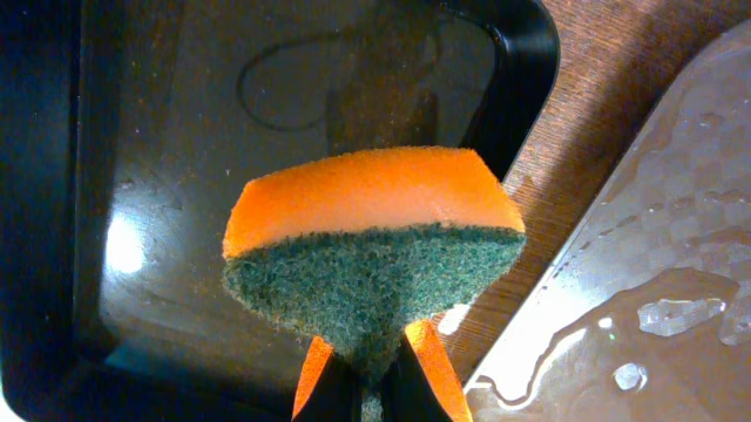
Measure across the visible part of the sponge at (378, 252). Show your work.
Physical span ≈ 3.8 cm
Edges: (303, 165), (431, 314)
Span in the image = sqrt((431 - 303)^2 + (314 - 165)^2) = 196 px
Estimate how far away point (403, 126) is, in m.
0.175
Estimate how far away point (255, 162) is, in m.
0.184
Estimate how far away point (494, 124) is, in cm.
16.4
